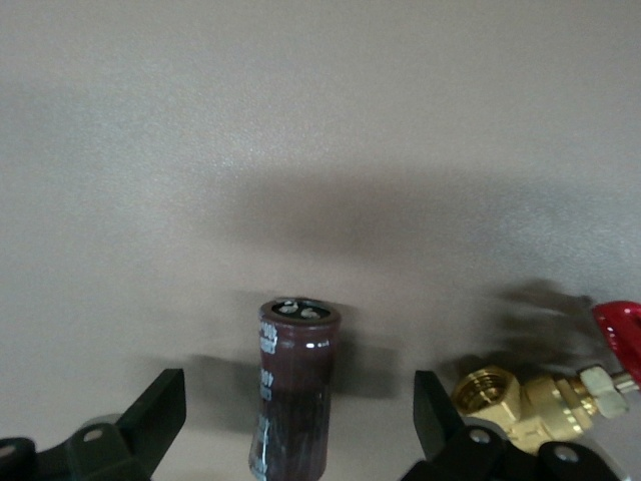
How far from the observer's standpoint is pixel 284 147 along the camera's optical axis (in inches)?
5.80

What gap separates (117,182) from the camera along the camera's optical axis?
0.493 feet

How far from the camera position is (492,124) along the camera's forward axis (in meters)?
0.145

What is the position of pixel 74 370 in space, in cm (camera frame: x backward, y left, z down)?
(-16.1, 10.4, 5.2)

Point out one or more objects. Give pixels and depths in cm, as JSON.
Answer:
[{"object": "dark brown electrolytic capacitor", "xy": [296, 392], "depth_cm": 13.1}]

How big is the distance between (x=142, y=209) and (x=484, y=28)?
0.145 metres

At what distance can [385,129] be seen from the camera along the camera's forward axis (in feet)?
0.478

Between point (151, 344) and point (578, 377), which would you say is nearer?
point (578, 377)

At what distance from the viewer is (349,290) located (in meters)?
0.154

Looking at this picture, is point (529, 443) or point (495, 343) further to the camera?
point (495, 343)

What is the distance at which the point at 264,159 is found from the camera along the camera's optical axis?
0.148m

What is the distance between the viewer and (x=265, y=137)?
0.483 feet

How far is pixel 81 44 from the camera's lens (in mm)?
144

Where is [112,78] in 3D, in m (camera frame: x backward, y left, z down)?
(-0.145, 0.080, -0.063)

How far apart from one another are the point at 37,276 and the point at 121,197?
0.048 meters

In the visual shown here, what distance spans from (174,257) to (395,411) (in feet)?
0.360

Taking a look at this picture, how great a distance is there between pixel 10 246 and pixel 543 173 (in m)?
0.211
